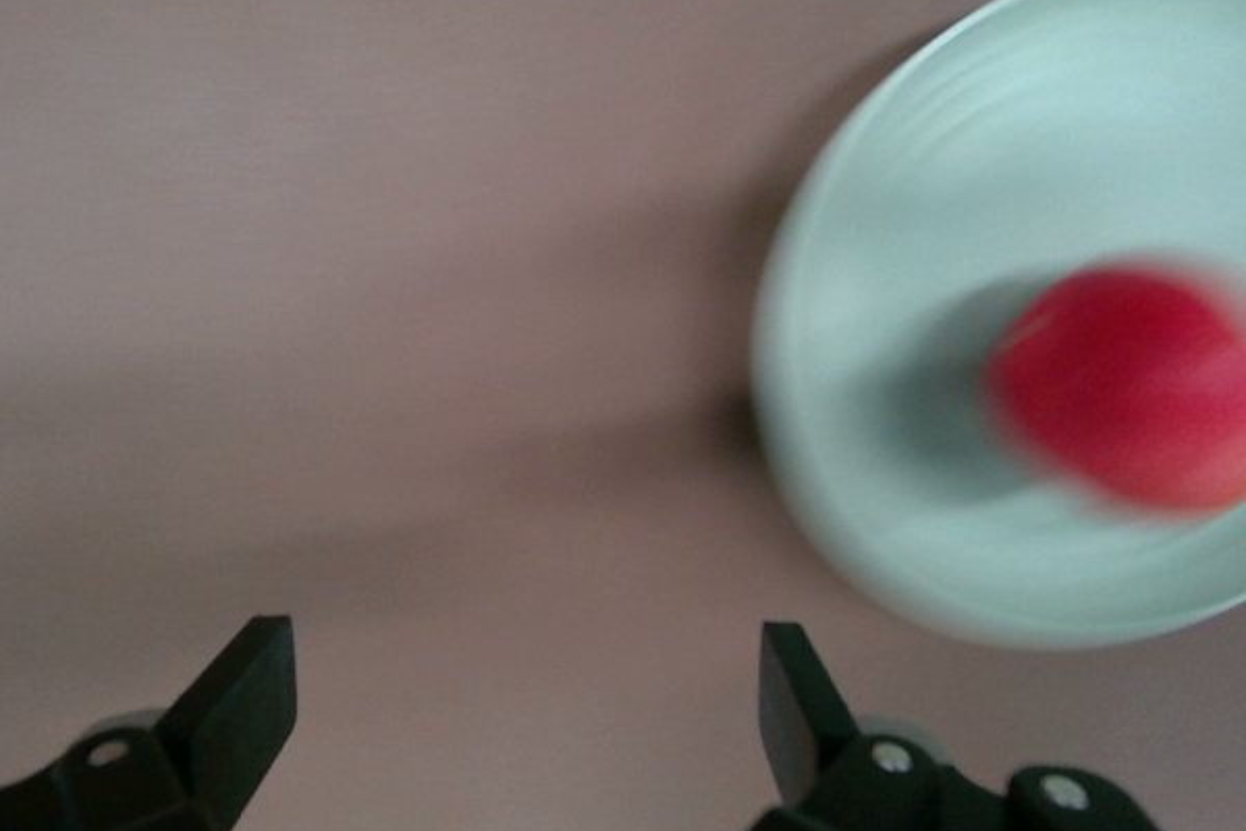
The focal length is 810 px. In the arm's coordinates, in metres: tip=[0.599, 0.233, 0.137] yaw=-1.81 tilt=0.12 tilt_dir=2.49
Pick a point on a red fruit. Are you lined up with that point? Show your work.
Red fruit: at (1118, 374)
Spot straight below the gripper: (571, 426)
Offset right in the picture ≈ 0.141 m
Offset up in the picture ≈ 0.044 m
Picture right, in the arm's axes = (cos(yaw), sin(yaw)) = (cos(-1.81), sin(-1.81)) = (-0.237, -0.972)
Picture up, in the arm's axes = (-sin(yaw), cos(yaw)) = (0.972, -0.237)
Move = offset right × picture right + offset up × picture up = 0.141 × (-0.237, -0.972) + 0.044 × (0.972, -0.237) = (0.009, -0.147) m
Goal = tip + move = (0.599, 0.233) + (0.009, -0.147) = (0.608, 0.086) m
Length of the move = √(0.009² + (-0.147)²) = 0.147 m
Lined up (within 0.02 m)? 0.147 ≥ 0.02, so no
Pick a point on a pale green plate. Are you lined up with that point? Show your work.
Pale green plate: at (1064, 131)
Spot straight below the gripper: (571, 426)
Offset right in the picture ≈ 0.166 m
Offset up in the picture ≈ 0.104 m
Picture right, in the arm's axes = (cos(yaw), sin(yaw)) = (cos(-1.81), sin(-1.81)) = (-0.237, -0.972)
Picture up, in the arm's axes = (-sin(yaw), cos(yaw)) = (0.972, -0.237)
Move = offset right × picture right + offset up × picture up = 0.166 × (-0.237, -0.972) + 0.104 × (0.972, -0.237) = (0.062, -0.186) m
Goal = tip + move = (0.599, 0.233) + (0.062, -0.186) = (0.661, 0.047) m
Length of the move = √(0.062² + (-0.186)²) = 0.196 m
Lined up (within 0.02 m)? 0.196 ≥ 0.02, so no
